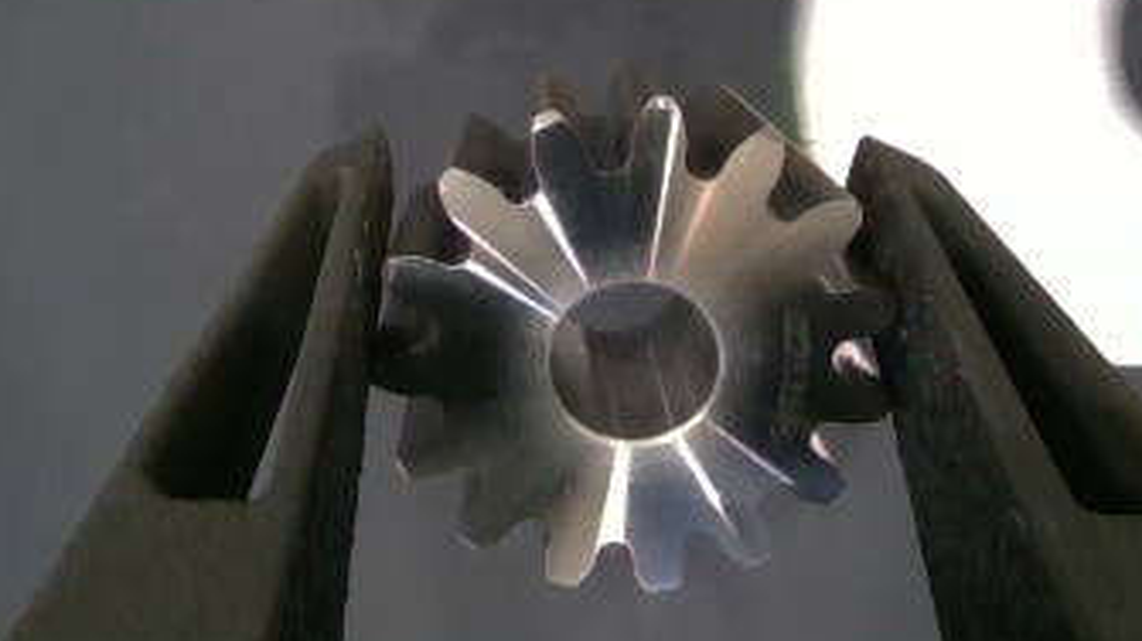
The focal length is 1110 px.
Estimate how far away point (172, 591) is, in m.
0.070
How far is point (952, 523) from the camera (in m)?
0.092
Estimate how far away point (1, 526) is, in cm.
24.4
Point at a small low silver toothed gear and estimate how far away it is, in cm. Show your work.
Location: (550, 380)
Opposite edges: (606, 116), (664, 587)
Apparent size = √((664 - 606)² + (587 - 116)²) = 475 px
Real size ≈ 4.8 cm
Distance = focal length · real size / apparent size = 1110 · 4.8 / 475 = 11.2 cm
